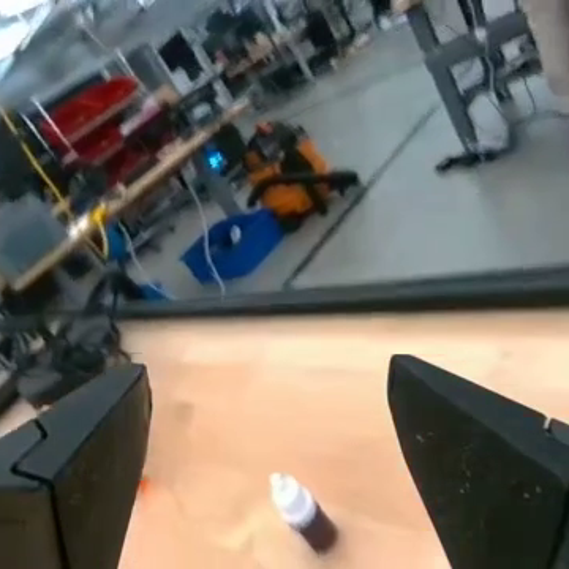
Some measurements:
The left/right gap between the gripper fingers and the tiny bottle located at (302,512) measures 0.028 m right.
To point right at the tiny bottle located at (302,512), the image-frame shift for the gripper is down.
The forward distance from the fingertips along the gripper's axis to the tiny bottle located at (302,512) is 0.098 m.
